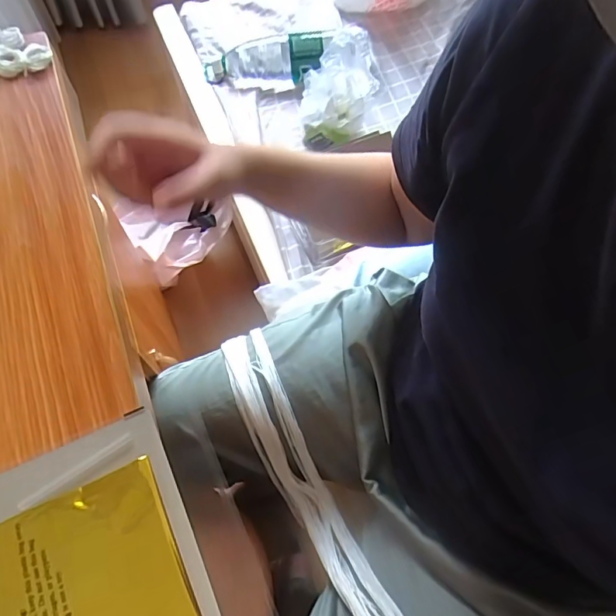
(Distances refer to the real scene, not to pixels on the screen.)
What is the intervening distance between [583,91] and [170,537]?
0.345 metres

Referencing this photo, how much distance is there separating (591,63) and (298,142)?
71.4 cm

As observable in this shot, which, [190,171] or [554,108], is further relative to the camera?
[190,171]

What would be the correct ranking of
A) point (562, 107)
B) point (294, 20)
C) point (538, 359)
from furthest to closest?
1. point (294, 20)
2. point (538, 359)
3. point (562, 107)

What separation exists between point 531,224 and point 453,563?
0.361m

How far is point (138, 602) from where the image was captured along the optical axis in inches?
10.65

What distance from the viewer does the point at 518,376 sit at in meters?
0.290

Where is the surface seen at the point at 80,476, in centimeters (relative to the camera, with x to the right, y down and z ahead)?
(-15.2, 11.3, 30.3)

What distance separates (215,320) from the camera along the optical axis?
1324mm

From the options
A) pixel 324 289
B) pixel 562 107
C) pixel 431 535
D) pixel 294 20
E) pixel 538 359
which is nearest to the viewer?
pixel 562 107

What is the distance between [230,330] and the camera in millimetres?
1371

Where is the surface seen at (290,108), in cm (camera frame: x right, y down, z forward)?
(-3.5, -40.4, 91.9)

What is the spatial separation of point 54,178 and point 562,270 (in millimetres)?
419

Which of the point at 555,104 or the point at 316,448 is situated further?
the point at 316,448

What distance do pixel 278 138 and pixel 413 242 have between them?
482 mm

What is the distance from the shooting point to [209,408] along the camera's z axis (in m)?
0.548

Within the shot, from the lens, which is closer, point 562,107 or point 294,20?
point 562,107

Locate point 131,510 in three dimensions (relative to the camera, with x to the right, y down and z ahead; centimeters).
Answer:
(-11.3, 13.0, 29.1)

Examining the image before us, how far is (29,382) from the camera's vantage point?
33.3 centimetres

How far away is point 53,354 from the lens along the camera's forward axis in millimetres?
343

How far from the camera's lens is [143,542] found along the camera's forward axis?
0.934ft

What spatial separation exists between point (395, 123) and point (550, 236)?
729 millimetres

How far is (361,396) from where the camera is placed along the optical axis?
0.529 metres
